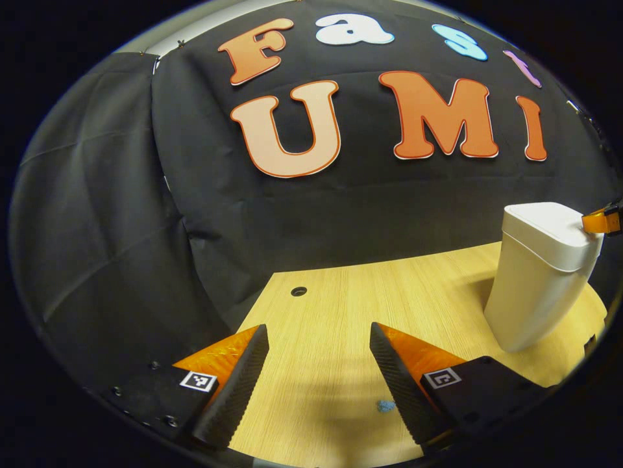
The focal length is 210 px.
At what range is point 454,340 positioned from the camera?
27.8cm

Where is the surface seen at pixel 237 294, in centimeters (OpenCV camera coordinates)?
(-24.7, 22.7, 63.4)

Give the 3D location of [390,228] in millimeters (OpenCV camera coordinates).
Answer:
(224, -19, 555)

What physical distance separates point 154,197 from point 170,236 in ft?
0.449

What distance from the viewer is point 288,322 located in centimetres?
45.3

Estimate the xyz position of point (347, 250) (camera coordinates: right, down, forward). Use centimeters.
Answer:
(10.7, 5.6, 61.0)

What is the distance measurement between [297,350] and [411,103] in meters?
0.696

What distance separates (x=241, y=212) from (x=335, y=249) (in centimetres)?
31.2

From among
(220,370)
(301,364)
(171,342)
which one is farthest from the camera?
(171,342)

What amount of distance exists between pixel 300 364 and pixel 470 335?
346 millimetres

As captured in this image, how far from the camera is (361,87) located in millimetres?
386

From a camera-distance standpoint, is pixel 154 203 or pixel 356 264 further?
pixel 356 264

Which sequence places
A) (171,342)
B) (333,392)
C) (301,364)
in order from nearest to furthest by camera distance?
(333,392), (301,364), (171,342)

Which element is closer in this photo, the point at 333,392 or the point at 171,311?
the point at 333,392

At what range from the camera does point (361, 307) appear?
455mm

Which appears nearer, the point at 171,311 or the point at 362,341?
the point at 362,341

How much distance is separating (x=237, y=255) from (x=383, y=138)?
57.0 cm

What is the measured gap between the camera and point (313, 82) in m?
0.399

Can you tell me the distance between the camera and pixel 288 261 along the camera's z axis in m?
0.654

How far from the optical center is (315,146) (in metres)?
0.483

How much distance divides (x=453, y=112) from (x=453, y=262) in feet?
1.591

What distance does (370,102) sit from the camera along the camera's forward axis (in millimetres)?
403

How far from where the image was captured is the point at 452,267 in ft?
1.601
